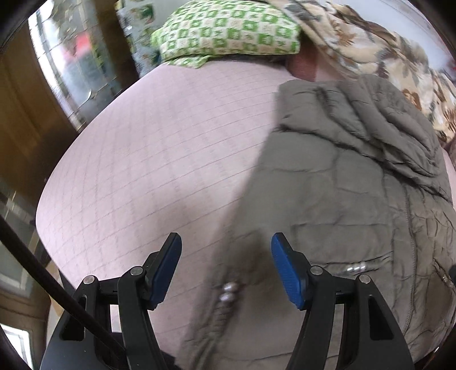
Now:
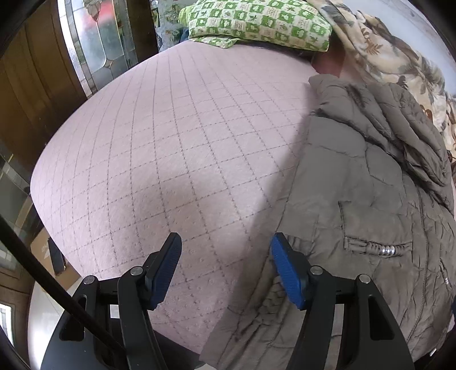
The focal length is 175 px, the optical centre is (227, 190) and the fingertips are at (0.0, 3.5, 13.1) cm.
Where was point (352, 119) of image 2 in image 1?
[318, 128]
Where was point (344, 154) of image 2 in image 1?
[304, 172]
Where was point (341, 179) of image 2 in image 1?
[295, 201]
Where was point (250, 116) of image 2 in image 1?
[215, 144]
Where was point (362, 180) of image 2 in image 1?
[325, 196]
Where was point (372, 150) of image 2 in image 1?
[343, 157]
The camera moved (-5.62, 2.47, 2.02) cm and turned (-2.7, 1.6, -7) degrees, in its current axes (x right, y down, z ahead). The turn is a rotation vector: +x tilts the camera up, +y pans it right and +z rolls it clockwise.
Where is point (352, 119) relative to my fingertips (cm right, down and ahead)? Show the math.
Match in image 1: (318, 128)
Lens distortion: too large to triangulate
Depth by eye ~ 21.4 cm
Right of the camera ~ 20.4 cm
Down from the camera ~ -11.5 cm
Offset = (right, down, depth) - fingertips = (20.4, -11.5, 21.4) - (0.0, 3.5, 13.1) = (20.4, -15.0, 8.3) cm
Between the fingers? no
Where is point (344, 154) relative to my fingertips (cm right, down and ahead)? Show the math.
Match in image 1: (304, 172)
Lens distortion: too large to triangulate
Depth by eye ~ 18.2 cm
Right of the camera ~ 14.8 cm
Down from the camera ~ -4.5 cm
Offset = (right, down, depth) - fingertips = (14.8, -4.5, 18.2) - (0.0, 3.5, 13.1) = (14.8, -8.0, 5.1) cm
Between the fingers? no
